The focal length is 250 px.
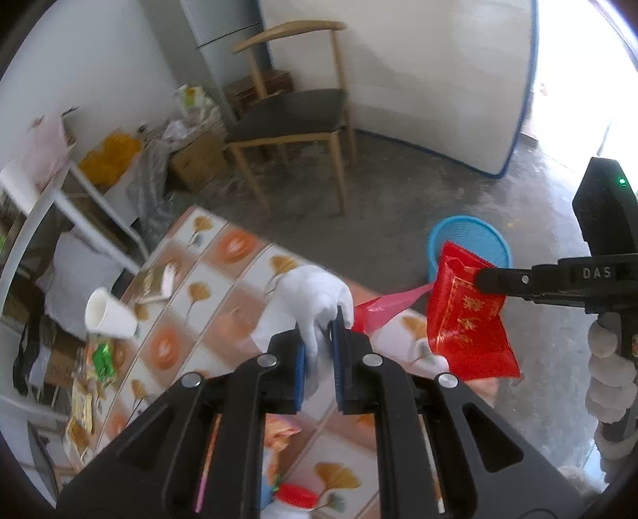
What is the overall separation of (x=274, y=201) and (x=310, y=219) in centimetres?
22.7

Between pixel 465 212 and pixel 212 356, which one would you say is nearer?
pixel 212 356

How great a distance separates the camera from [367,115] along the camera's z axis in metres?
1.16

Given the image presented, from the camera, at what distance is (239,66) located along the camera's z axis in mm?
1188

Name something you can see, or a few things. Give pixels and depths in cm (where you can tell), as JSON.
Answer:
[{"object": "tipped white paper cup", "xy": [109, 315]}, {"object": "patterned table", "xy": [223, 319], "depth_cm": 30.1}, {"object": "wooden chair", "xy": [295, 116], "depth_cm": 71.4}, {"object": "white shelf", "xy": [85, 225]}, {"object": "green wrapper", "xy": [101, 359]}, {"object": "white glove", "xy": [314, 298]}]

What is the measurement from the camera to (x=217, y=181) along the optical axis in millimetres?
1311

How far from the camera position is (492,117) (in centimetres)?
73.2

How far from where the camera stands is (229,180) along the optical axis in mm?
1286

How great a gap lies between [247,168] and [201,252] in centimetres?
58.1

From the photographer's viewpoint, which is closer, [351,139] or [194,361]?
[194,361]

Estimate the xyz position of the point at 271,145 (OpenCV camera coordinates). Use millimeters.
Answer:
(-285, -617, 1284)

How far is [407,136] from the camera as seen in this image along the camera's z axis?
1117mm

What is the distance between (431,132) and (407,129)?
0.13 metres

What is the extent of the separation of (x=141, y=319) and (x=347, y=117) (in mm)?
988

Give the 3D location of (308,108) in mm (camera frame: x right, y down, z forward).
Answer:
(-45, -492, 727)

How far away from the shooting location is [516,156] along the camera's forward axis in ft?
3.29

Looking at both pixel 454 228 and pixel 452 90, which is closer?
pixel 454 228

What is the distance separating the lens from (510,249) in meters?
0.75
